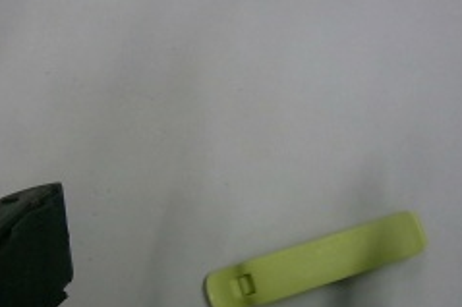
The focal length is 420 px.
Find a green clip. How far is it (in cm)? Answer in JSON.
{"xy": [285, 273], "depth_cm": 11.8}
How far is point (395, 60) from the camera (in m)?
0.15
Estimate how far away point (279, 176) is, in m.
0.14
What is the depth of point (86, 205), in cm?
13.4
